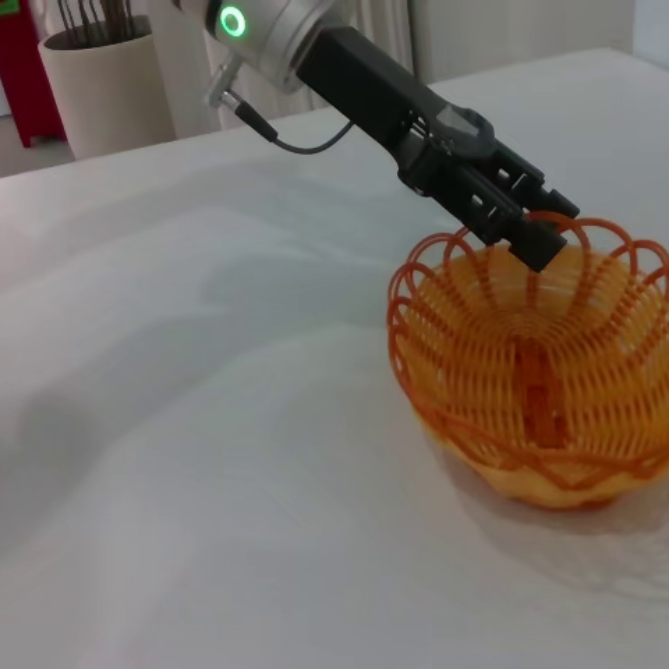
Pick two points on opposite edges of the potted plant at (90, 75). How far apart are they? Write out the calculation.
Actual size ≈ 24.9 cm
Endpoints: (52, 84), (156, 60)
Apparent size = sqrt((156 - 52)^2 + (84 - 60)^2) = 107 px
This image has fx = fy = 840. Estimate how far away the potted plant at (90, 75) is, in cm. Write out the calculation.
Depth = focal length * actual size / apparent size = 840 * 24.9 / 107 = 195.5 cm
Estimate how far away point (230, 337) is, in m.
0.43
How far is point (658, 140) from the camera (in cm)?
57.7
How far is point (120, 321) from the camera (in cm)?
46.1
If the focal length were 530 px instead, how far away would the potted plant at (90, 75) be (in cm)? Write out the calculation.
Depth = focal length * actual size / apparent size = 530 * 24.9 / 107 = 123.3 cm
